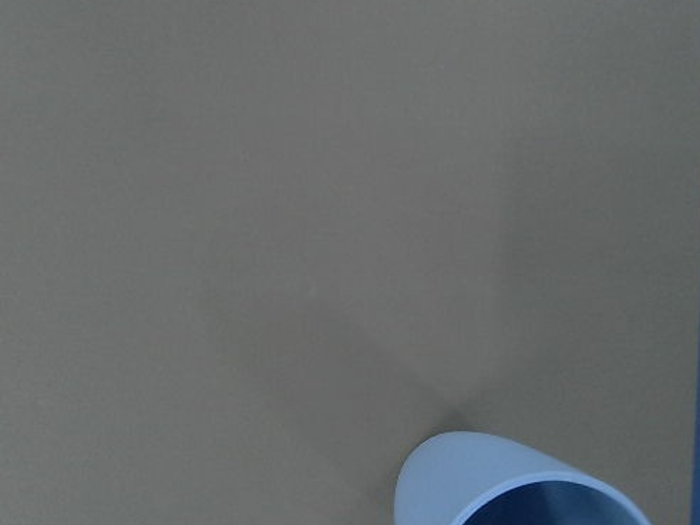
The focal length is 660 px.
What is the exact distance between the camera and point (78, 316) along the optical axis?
28.6 centimetres

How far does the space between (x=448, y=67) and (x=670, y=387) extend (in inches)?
7.37

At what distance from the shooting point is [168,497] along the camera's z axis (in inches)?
11.40

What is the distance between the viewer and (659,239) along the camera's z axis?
0.319 meters

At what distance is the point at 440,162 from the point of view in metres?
0.306

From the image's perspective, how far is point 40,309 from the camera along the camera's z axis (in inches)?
11.18

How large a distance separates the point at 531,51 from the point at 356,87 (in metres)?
0.085

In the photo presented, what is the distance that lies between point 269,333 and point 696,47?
247 mm

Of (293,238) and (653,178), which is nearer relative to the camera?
(293,238)

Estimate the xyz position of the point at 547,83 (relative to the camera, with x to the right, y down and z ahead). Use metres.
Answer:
(0.092, -0.084, 0.313)

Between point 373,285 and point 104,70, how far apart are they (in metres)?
0.150

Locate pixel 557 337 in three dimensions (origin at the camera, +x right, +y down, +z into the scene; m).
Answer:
(0.098, 0.036, 0.312)

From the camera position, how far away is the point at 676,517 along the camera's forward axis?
0.319 meters

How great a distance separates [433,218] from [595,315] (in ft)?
0.300

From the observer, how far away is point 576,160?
0.314 meters

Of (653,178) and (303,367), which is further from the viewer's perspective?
(653,178)

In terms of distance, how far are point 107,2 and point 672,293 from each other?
29.2 centimetres

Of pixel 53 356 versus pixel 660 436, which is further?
pixel 660 436

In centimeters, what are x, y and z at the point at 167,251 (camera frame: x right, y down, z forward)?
(-8.0, -0.5, 29.1)

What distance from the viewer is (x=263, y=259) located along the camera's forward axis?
0.971ft

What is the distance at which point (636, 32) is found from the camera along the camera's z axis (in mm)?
318
